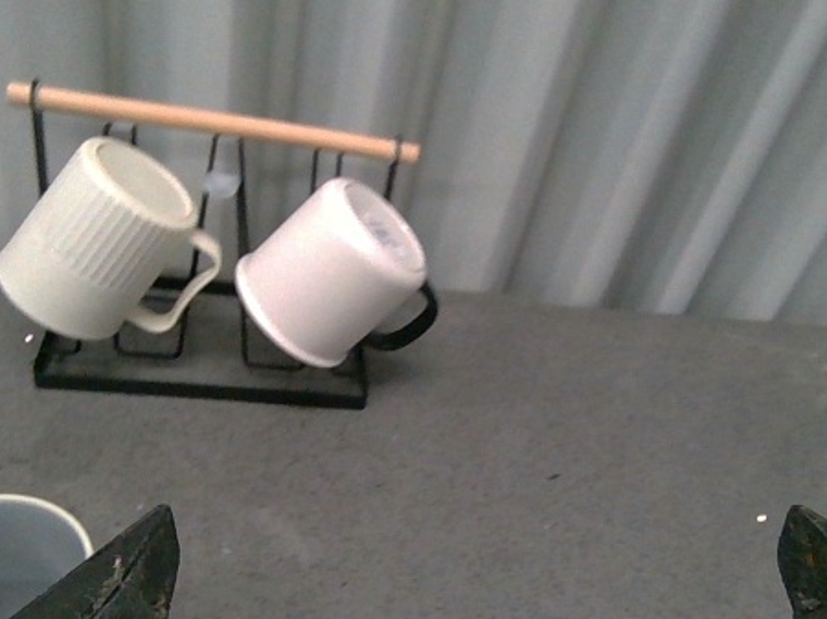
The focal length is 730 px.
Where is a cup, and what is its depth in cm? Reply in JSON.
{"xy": [113, 219], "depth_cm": 39.9}
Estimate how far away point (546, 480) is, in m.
0.517
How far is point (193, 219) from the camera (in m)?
0.443
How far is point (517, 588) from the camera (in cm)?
43.6
